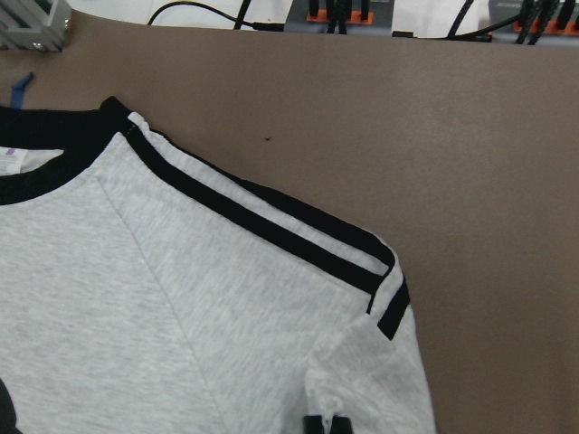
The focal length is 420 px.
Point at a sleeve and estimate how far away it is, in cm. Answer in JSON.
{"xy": [365, 374], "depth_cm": 19.9}
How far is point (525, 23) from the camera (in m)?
0.332
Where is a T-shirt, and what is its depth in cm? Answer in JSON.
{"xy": [182, 298], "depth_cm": 24.1}
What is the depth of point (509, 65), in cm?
26.3
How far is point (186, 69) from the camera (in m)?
0.287
